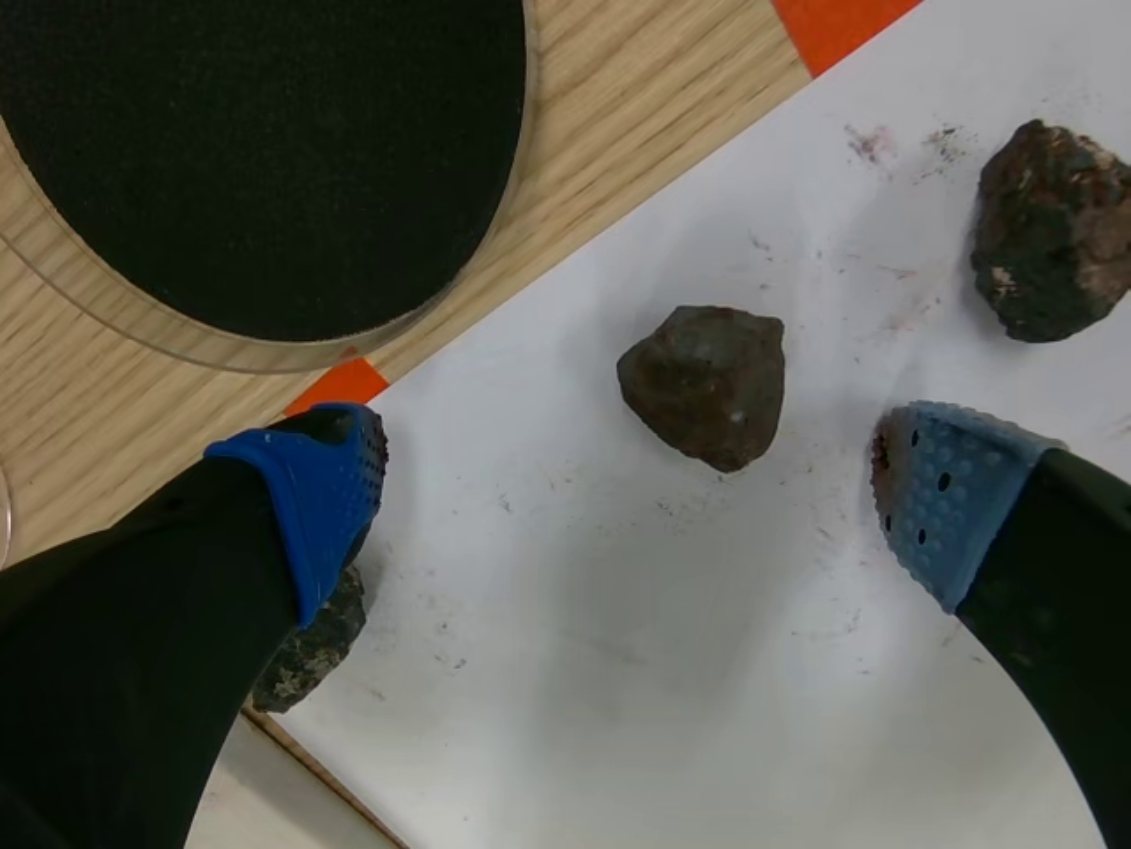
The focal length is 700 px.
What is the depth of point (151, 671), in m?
0.069
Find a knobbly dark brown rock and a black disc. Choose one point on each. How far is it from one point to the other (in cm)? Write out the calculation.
Knobbly dark brown rock: at (704, 379), depth ≈ 9.5 cm
Black disc: at (288, 168), depth ≈ 10.5 cm
Gap in the image plane ≈ 7.0 cm
Depth gap = 10.5 - 9.5 = 1.0 cm
Straight-line distance = sqrt(gap in the image plane^2 + depth gap^2) = sqrt(7.0^2 + 1.0^2) = 7.1 cm
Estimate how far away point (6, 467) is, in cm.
13.9
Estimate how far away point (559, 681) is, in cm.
14.6
